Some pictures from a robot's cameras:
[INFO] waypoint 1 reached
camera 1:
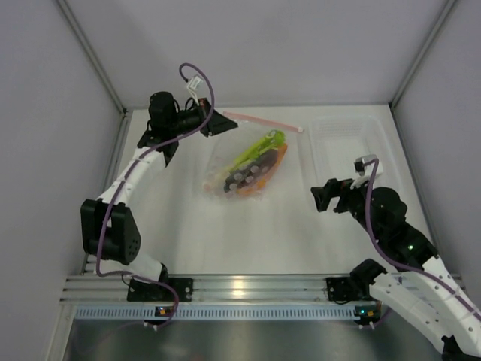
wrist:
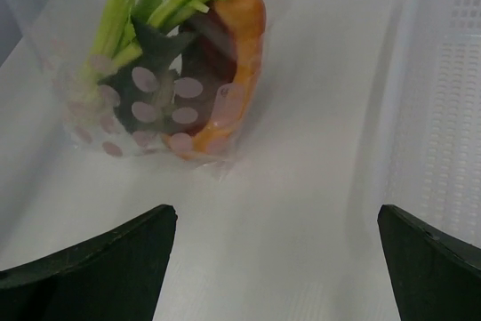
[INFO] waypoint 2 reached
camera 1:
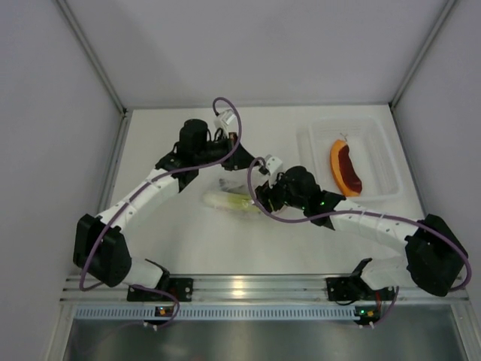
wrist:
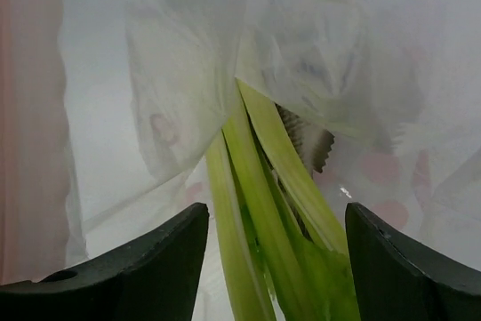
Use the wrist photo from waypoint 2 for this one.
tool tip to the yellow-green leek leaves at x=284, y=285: 0.032 m
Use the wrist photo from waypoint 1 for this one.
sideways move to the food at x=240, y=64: Left by 0.036 m
